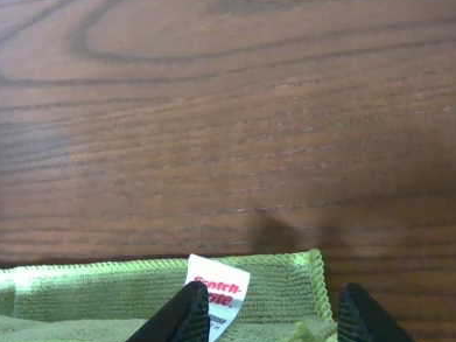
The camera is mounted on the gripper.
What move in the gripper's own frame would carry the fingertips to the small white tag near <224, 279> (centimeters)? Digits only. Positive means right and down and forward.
-1.8, 2.2, 3.9
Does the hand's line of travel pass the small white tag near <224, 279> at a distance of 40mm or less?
yes
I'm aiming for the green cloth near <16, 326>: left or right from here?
left
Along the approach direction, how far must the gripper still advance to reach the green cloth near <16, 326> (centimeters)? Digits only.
3.9
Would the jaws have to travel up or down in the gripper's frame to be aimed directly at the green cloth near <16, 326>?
down
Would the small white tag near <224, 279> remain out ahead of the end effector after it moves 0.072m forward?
no
